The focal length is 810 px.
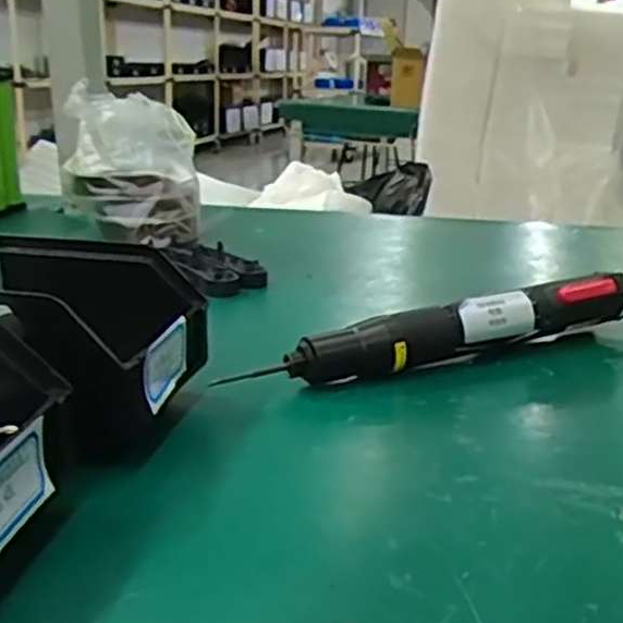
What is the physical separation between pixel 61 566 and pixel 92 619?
1.18 inches

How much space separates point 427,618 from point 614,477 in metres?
0.129

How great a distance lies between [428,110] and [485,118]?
183 mm

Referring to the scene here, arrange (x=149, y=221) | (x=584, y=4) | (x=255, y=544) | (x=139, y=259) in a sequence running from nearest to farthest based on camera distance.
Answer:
(x=255, y=544)
(x=139, y=259)
(x=149, y=221)
(x=584, y=4)

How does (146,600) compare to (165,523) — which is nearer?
(146,600)

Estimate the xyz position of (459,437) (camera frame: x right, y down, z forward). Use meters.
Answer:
(0.070, 0.060, 0.378)

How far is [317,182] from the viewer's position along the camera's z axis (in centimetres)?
111.7

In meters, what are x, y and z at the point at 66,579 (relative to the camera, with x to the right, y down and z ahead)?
(-0.082, 0.090, 0.271)

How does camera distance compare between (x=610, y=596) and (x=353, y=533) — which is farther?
(x=353, y=533)

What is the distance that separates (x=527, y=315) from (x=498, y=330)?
2.5 cm

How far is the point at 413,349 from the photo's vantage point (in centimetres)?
44.9

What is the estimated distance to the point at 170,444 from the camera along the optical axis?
0.373 meters

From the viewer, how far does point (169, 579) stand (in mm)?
277

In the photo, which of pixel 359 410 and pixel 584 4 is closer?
pixel 359 410

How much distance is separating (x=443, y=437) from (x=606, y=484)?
7.9 centimetres

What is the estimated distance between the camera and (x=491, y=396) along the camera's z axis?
0.426 m

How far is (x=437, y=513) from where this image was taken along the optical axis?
310 millimetres

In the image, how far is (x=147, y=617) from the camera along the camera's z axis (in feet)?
0.846

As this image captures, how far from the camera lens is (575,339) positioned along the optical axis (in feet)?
1.710

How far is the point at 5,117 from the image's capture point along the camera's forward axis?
2.987ft

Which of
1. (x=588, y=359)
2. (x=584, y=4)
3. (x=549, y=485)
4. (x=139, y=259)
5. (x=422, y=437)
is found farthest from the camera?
(x=584, y=4)

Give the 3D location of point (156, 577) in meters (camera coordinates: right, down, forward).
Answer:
(-0.053, 0.092, 0.277)

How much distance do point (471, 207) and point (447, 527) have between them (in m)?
2.333
